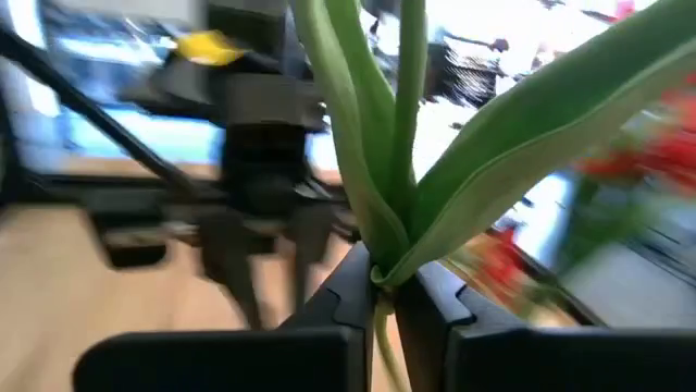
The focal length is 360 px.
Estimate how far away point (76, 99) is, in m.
0.457
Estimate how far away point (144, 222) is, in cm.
19.3
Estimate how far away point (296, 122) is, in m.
0.192
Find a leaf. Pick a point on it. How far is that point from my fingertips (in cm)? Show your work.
Where the fingertips would meet: pixel (389, 258), depth ≈ 10.9 cm
Leaf: pixel (561, 113), depth ≈ 7.7 cm
Ahead = object depth - fingertip depth = 7.7 - 10.9 = -3.2 cm
Right of the fingertips ≈ 3.5 cm
Down from the fingertips ≈ -3.7 cm
Straight-line distance = √(ahead² + right² + down²) = √((-3.2)² + 3.5² + (-3.7)²) = 6.0 cm
